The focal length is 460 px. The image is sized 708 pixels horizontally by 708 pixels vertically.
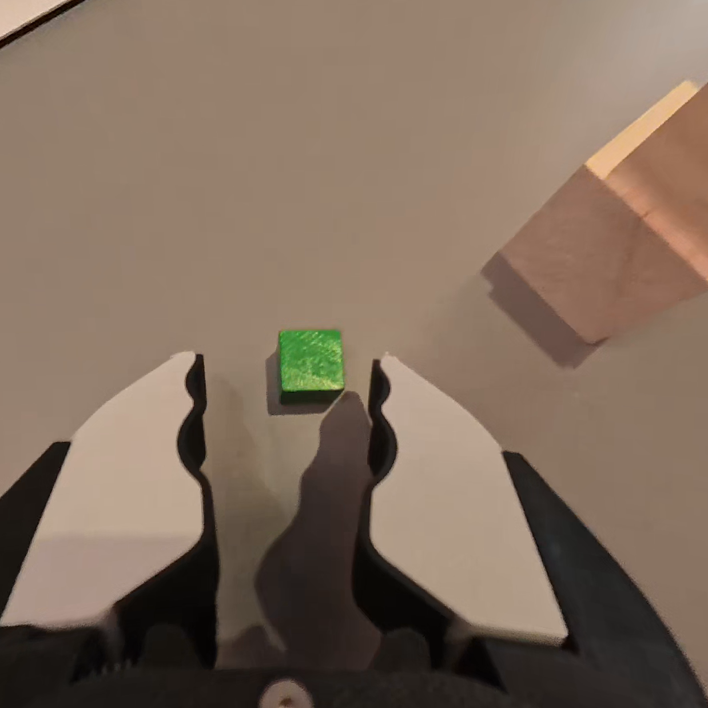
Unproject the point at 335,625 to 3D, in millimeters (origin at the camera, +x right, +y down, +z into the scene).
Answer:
(-7, 87, 141)

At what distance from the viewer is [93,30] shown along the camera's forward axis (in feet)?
0.622

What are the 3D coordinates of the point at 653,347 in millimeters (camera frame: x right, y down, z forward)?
(113, -1, 198)

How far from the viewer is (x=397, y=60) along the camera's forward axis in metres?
0.216

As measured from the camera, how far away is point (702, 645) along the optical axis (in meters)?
0.165

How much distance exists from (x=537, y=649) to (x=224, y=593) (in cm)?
10.7

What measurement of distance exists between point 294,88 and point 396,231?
0.076 m

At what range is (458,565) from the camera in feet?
0.229

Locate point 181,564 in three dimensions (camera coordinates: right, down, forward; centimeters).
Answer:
(-2.6, 3.1, 6.3)

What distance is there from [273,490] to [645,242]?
0.135 m

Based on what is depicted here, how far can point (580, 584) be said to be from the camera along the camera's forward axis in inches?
2.75

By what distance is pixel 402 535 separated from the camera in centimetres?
7.3

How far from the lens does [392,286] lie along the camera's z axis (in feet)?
0.598

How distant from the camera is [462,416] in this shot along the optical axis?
4.13 inches

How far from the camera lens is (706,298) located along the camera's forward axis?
0.210 meters
